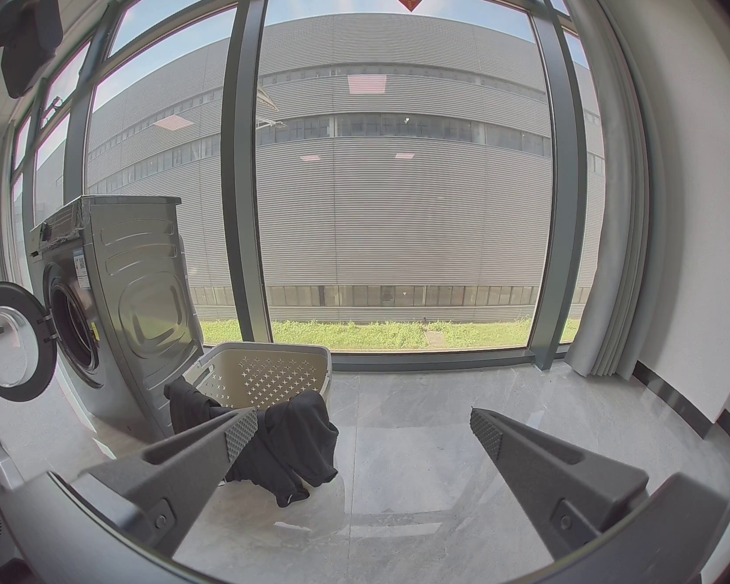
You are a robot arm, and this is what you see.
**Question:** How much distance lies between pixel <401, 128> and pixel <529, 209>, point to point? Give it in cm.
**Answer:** I get 70.9 centimetres.

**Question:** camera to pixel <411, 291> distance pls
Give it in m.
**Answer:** The depth is 1.055 metres.

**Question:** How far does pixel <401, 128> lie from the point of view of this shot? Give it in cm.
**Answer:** Roughly 83.4 centimetres.

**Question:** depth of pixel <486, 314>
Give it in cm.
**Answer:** Somewhere near 109.0 centimetres.

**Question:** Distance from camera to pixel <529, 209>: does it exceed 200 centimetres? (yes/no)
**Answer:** no

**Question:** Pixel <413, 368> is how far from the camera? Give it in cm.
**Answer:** Its depth is about 108.5 centimetres.

